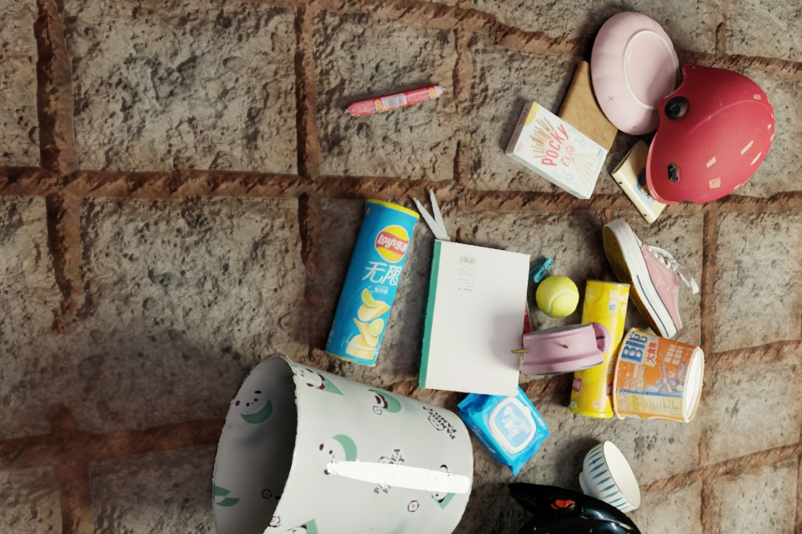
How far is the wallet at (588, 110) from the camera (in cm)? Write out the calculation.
Opposite edges: (574, 70), (609, 150)
Physical size ≈ 13.6 cm
Size in pixels = sqrt((609 - 574)^2 + (150 - 70)^2) = 87 px
Focal length ≈ 760 px
Distance from the camera = focal length * physical size / size in pixels = 760 * 13.6 / 87 = 118.8 cm
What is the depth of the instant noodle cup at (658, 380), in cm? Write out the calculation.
Opposite edges: (650, 332), (650, 419)
Physical size ≈ 13.9 cm
Size in pixels = 419 - 332 = 87 px
Distance from the camera = focal length * physical size / size in pixels = 760 * 13.9 / 87 = 121.4 cm
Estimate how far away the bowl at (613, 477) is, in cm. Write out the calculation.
Opposite edges: (610, 441), (610, 505)
Physical size ≈ 10.3 cm
Size in pixels = 505 - 441 = 64 px
Distance from the camera = focal length * physical size / size in pixels = 760 * 10.3 / 64 = 122.3 cm
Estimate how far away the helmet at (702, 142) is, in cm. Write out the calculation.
Opposite edges: (702, 65), (702, 203)
Physical size ≈ 22.1 cm
Size in pixels = 203 - 65 = 138 px
Distance from the camera = focal length * physical size / size in pixels = 760 * 22.1 / 138 = 121.7 cm
